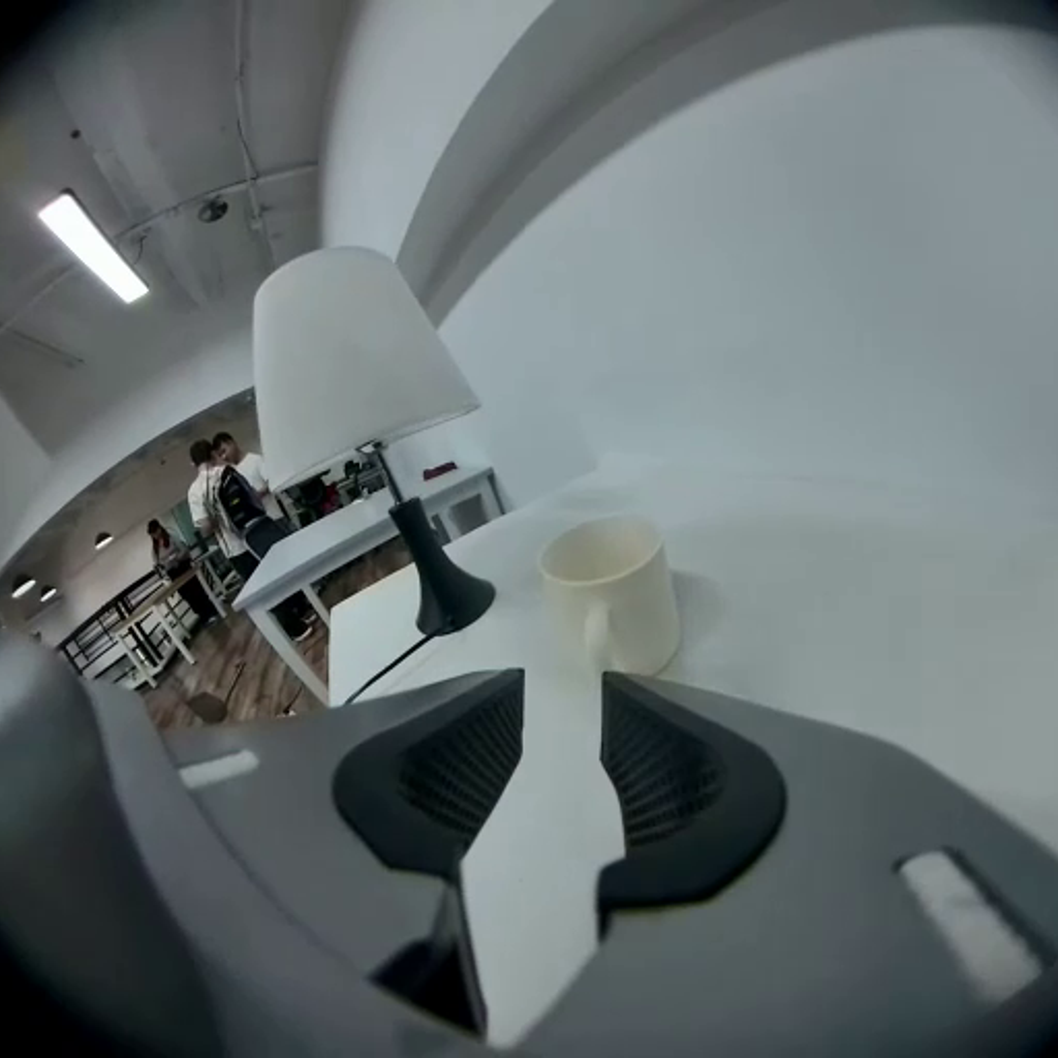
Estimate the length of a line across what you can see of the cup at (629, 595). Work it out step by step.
Real size ~ 6.6 cm
Endpoints: (566, 612), (672, 585)
Apparent size = sqrt((672 - 566)**2 + (612 - 585)**2) = 109 px
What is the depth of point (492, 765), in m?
0.08
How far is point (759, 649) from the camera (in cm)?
18.4
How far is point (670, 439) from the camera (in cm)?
50.3
